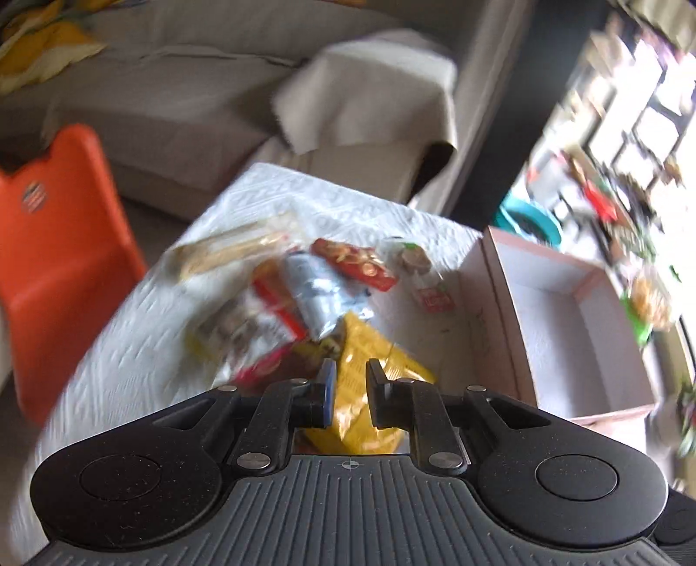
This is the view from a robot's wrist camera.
### Work out how far the yellow snack packet at pixel <354, 374> is from the camera's viewpoint. Reply in plain English.
I'd estimate 205 mm.

### what is distance between the point at <497, 274> and the grey sofa at pixel <217, 87>
Reply in plain English.
My estimate is 898 mm.

### which of the point at <460, 353> and the grey sofa at pixel <217, 87> does the camera see from farther away
Reply in plain English.
The grey sofa at pixel <217, 87>, it's more distant.

### I'm trying to figure out if the point at <213, 214> or the point at <573, 522> is closer to the camera. Which? Reply in plain English.
Pretty sure it's the point at <573, 522>.

### How far away from the viewer does the point at <404, 403> sit? Reply in plain English.
Maybe 100 mm.

